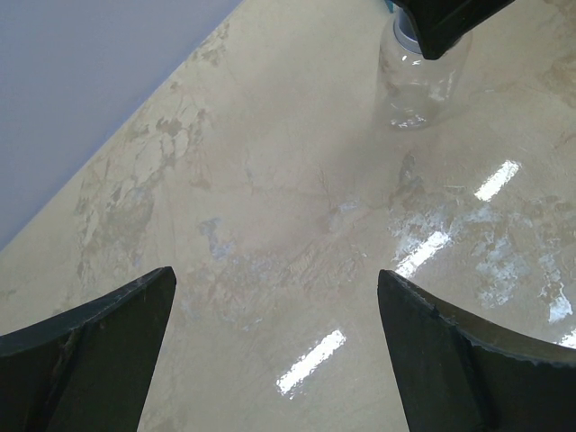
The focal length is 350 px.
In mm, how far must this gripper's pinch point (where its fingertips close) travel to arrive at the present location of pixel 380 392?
241

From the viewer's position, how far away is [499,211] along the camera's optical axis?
335 mm

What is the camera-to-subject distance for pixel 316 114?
43.2 cm

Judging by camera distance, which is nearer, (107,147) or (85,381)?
(85,381)

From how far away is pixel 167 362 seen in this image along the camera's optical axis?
40.3cm

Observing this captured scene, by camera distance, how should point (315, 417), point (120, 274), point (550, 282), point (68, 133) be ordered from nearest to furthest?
point (550, 282) → point (315, 417) → point (120, 274) → point (68, 133)

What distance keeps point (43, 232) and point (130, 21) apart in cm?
33.5

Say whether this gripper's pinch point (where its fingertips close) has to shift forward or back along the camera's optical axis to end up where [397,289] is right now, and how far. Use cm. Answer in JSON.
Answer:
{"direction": "back", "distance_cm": 2.7}

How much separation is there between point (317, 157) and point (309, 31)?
192 mm

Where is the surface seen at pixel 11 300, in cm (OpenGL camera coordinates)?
(-41.7, -12.0, -51.2)

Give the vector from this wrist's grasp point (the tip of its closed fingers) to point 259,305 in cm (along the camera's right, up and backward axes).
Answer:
(-2.9, -7.1, -23.9)

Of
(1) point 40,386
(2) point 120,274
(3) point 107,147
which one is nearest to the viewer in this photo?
(1) point 40,386

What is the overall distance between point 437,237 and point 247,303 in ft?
0.70

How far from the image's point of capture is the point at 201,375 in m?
0.39

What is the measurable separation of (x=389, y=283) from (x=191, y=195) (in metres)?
0.37

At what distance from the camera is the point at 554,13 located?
370 mm

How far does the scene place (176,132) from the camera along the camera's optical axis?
1.634ft

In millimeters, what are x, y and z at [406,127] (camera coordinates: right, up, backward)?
(125, 102, -389)

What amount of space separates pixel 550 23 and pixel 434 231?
257 mm

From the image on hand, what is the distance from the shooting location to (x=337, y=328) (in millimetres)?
354

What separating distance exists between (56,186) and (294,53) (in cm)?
41.7

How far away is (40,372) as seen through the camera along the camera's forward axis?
7.1cm

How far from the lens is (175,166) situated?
482 millimetres

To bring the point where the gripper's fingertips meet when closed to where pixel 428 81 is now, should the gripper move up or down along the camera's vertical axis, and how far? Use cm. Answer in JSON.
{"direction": "up", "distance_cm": 14.4}

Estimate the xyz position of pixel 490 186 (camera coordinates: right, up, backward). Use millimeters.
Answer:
(194, 32, -344)

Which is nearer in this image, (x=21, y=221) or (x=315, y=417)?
(x=315, y=417)

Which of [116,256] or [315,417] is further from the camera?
[116,256]
